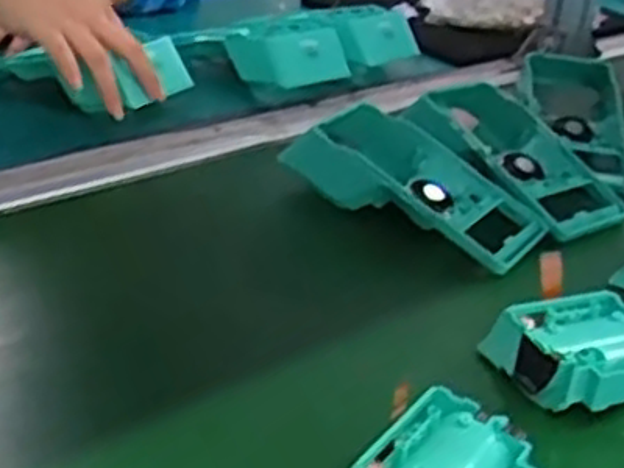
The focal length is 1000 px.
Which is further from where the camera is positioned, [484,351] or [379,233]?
[379,233]

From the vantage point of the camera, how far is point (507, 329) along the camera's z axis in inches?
21.88

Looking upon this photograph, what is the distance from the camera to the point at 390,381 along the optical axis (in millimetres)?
779

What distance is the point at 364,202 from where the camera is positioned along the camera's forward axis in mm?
701

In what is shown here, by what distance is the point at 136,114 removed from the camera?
80.6cm

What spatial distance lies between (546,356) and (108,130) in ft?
1.377

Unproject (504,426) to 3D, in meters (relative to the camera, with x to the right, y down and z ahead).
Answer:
(0.087, 0.087, 0.456)

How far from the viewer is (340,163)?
27.76 inches

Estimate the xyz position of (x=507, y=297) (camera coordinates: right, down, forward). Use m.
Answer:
(0.131, 0.042, 0.668)

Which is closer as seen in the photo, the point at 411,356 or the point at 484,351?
the point at 484,351

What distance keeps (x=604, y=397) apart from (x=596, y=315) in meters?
0.055

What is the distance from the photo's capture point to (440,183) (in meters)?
0.731

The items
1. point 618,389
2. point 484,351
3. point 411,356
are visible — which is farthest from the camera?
point 411,356

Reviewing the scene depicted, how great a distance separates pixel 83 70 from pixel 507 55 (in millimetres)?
502

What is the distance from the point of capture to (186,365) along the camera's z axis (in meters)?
0.881

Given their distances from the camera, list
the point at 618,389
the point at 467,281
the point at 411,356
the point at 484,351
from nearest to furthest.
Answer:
the point at 618,389, the point at 484,351, the point at 467,281, the point at 411,356

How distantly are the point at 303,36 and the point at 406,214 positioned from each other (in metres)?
0.237

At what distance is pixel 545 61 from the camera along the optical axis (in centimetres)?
93.5

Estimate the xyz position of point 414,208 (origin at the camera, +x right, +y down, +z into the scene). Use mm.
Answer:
(70, -18, 684)

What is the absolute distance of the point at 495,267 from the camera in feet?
2.163

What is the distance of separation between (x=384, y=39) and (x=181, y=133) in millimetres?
254

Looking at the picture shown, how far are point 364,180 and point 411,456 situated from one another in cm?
29.0
